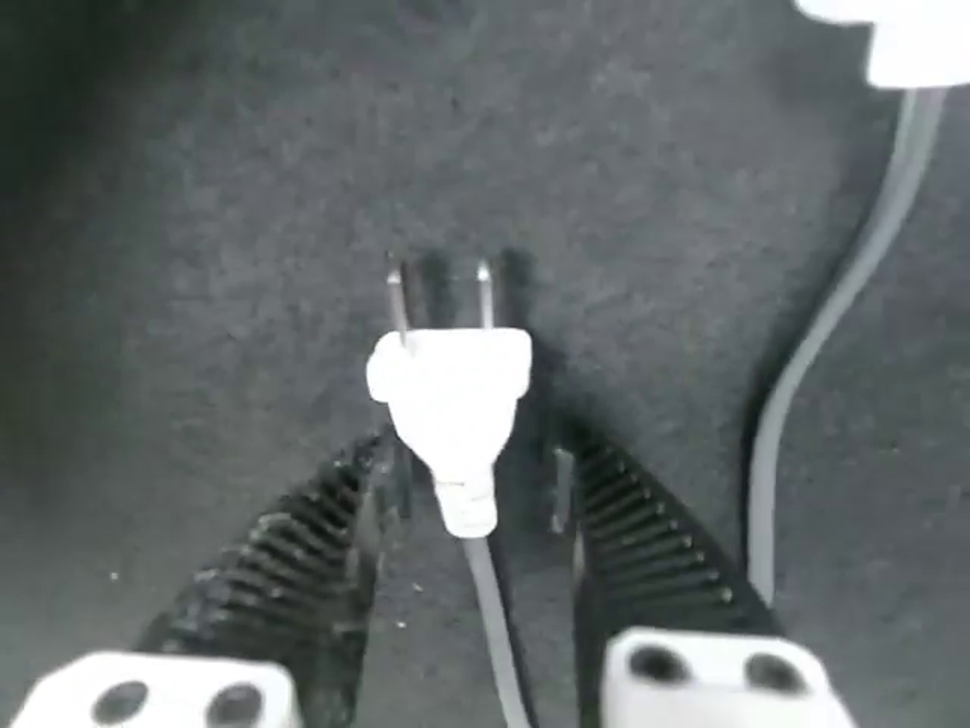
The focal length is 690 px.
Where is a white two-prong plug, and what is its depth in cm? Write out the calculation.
Pixel: (452, 385)
Endpoints: (367, 376), (515, 411)
Size in pixels = sqrt((515 - 367)^2 + (411 - 376)^2) = 152 px
True size ≈ 2.4 cm
Distance = focal length * true size / size in pixels = 690 * 2.4 / 152 = 10.9 cm
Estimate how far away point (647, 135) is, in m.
0.092
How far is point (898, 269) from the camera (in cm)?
9.9
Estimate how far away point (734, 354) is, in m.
0.107
